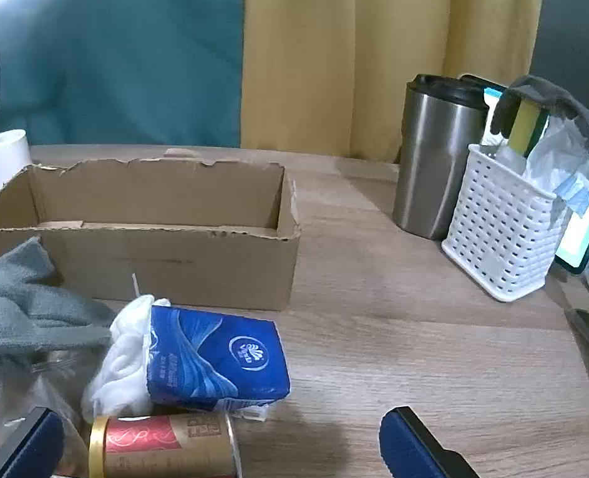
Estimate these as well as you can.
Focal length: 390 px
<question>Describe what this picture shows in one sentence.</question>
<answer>A wooden tabletop holds an open cardboard box, a blue packet, a can, some cloth, a steel tumbler and a filled white basket, with teal and yellow curtains behind.</answer>
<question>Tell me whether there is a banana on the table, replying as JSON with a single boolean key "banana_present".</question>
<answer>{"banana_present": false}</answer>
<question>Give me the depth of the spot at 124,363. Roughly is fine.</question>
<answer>18cm</answer>
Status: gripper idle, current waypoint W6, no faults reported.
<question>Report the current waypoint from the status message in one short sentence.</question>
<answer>The current waypoint is W6.</answer>
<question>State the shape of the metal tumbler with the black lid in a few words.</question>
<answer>Roughly cylindrical</answer>
